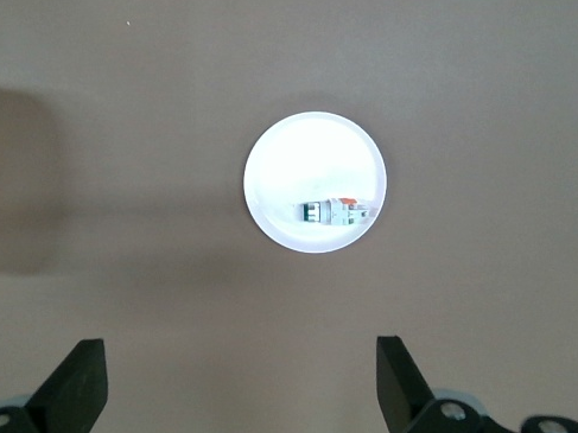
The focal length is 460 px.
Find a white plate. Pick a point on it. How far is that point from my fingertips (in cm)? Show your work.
Where the fingertips would meet: pixel (241, 345), depth: about 16.4 cm
White plate: pixel (315, 155), depth: about 60.4 cm
Forward = object depth - fingertip depth = 60.4 - 16.4 = 44.0 cm
Right of the fingertips: about 6.7 cm
Down from the fingertips: about -8.9 cm
Distance = sqrt(forward^2 + right^2 + down^2) = sqrt(44.0^2 + 6.7^2 + (-8.9)^2) = 45.4 cm
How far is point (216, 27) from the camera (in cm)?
59.4
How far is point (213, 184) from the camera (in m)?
0.618
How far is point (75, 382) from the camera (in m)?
0.125
